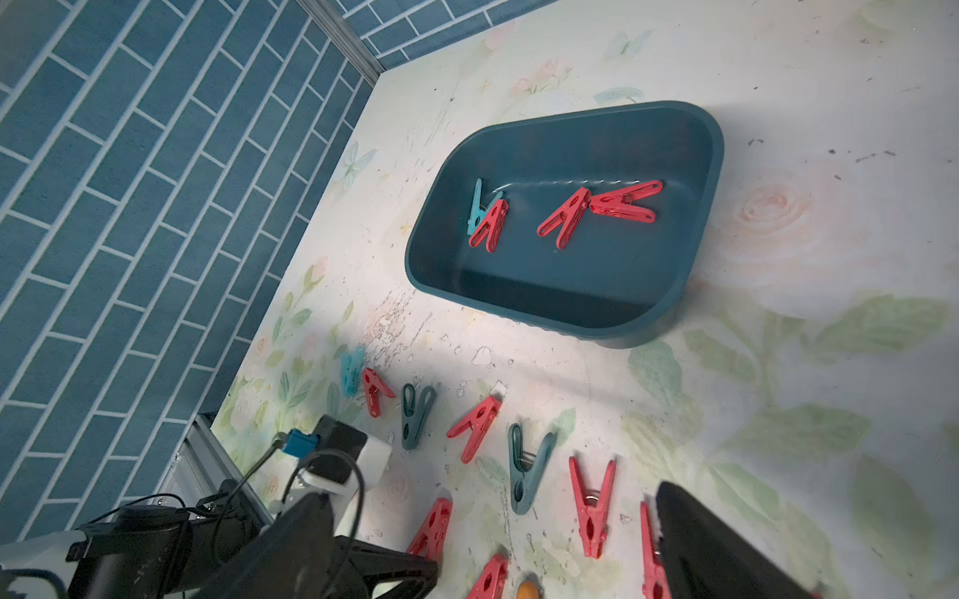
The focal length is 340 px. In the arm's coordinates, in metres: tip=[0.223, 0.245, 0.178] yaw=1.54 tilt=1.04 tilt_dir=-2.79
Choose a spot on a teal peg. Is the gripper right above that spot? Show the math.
Teal peg: at (477, 202)
Where the gripper would land: (620, 498)
Offset right in the picture ~ -0.099 m
Offset up in the picture ~ 0.264 m
Picture right, in the arm's axes = (cos(yaw), sin(yaw)) = (cos(1.54), sin(1.54)) = (0.031, 1.000)
Picture up, in the arm's axes = (-sin(yaw), cos(yaw)) = (-1.000, 0.031)
Move = offset right * picture right + offset up * picture up = -0.099 * (0.031, 1.000) + 0.264 * (-1.000, 0.031) = (-0.267, -0.091) m
Goal = tip + move = (0.223, 0.245) + (-0.267, -0.091) = (-0.044, 0.154) m
Length of the move = sqrt((-0.267)**2 + (-0.091)**2) = 0.282 m
Lined up (within 0.02 m)? 0.282 >= 0.02, so no
